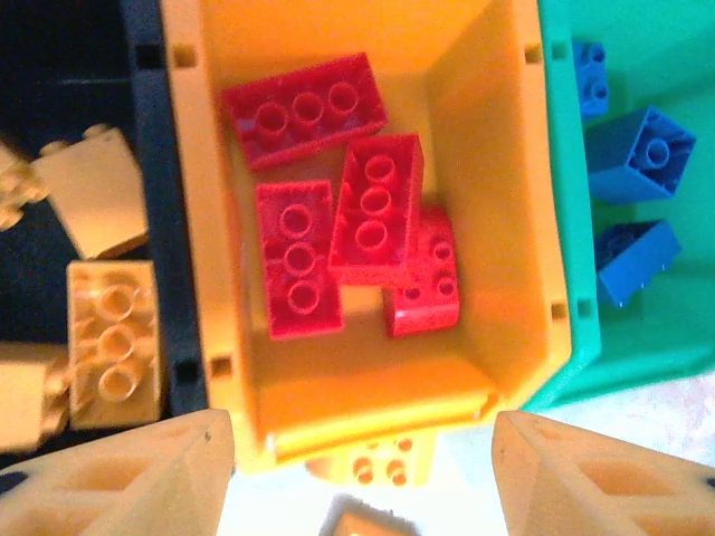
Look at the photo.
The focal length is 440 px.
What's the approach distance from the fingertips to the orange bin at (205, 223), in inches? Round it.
Approx. 2 inches.

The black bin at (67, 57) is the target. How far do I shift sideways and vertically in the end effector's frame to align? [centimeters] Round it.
11 centimeters left and 6 centimeters up.

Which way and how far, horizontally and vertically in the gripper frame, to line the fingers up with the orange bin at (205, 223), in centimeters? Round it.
5 centimeters left and 2 centimeters up.

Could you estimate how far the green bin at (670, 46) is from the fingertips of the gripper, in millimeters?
Approx. 233 millimeters.

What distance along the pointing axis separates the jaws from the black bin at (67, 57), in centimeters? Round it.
Approx. 11 centimeters.

